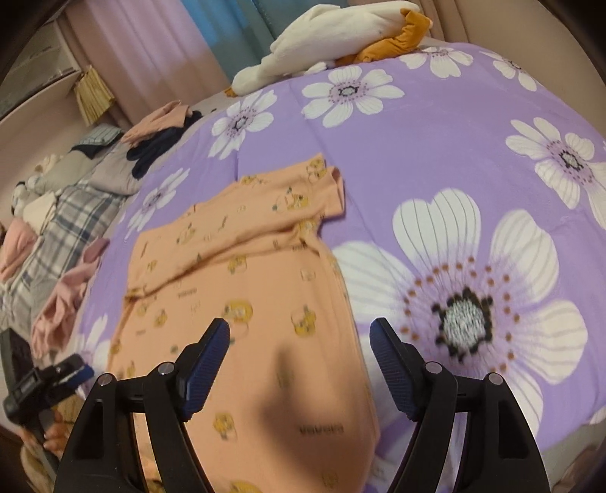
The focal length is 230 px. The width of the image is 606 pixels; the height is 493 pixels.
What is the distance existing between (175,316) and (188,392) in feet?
0.66

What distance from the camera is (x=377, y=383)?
13.0 centimetres

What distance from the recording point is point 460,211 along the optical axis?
0.583 ft

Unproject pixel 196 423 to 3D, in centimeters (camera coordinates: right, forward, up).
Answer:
(-9.0, 14.7, -13.9)

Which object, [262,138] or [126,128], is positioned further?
[126,128]

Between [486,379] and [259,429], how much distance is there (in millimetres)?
147

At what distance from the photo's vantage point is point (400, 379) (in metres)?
0.07

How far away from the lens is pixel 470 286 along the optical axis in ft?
0.45

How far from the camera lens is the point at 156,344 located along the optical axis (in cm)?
21.8

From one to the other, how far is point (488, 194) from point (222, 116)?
0.69 meters

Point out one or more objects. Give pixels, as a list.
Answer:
- plaid cover [72, 212]

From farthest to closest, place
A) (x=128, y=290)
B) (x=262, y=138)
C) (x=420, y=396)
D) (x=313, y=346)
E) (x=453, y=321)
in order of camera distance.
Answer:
(x=262, y=138)
(x=128, y=290)
(x=313, y=346)
(x=453, y=321)
(x=420, y=396)

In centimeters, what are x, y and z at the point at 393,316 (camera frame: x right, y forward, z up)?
(6.4, 15.3, -3.9)

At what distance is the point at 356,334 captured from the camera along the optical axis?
154 mm

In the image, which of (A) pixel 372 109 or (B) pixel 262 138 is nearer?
(A) pixel 372 109

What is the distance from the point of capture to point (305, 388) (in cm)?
14.4

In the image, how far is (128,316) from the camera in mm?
276

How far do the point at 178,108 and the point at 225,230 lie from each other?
74.1 centimetres
